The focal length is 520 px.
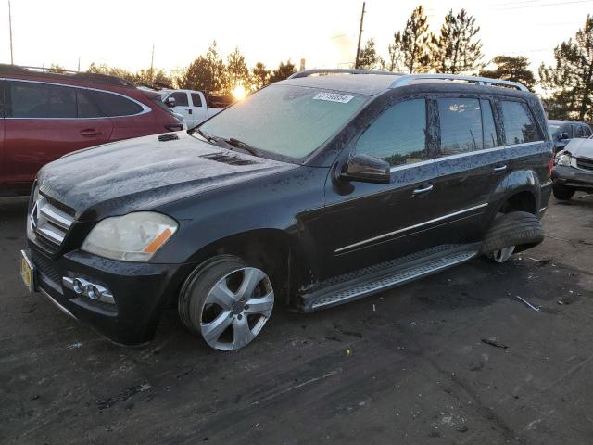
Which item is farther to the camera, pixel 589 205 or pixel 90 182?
pixel 589 205

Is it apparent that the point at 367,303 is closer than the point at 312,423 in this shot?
No

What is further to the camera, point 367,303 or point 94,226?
point 367,303

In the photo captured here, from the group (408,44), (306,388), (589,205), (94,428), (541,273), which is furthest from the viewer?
(408,44)

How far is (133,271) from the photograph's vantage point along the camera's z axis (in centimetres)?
268

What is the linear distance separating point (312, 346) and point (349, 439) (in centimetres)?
90

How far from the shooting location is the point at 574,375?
3.19 metres

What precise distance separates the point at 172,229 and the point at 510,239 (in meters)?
3.23

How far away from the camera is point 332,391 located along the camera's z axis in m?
2.84

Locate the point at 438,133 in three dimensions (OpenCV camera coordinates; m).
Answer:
(1.11, -0.69, 4.05)

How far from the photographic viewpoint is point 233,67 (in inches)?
1927

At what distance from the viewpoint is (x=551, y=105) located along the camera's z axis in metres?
40.9

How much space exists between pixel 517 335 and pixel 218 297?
7.24 ft

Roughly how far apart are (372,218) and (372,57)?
4315 centimetres

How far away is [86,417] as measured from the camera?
2.48m

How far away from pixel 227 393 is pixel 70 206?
4.40 ft

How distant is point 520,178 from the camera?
188 inches

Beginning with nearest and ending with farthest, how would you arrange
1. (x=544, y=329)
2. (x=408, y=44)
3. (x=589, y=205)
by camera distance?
(x=544, y=329), (x=589, y=205), (x=408, y=44)

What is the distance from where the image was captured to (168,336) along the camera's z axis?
329cm

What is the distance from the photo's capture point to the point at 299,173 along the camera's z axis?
10.6 feet

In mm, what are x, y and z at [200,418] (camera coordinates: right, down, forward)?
(-471, 962, 2537)

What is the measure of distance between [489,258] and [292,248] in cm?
276

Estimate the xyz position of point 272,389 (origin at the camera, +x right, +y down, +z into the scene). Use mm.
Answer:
(-129, 912, 2820)
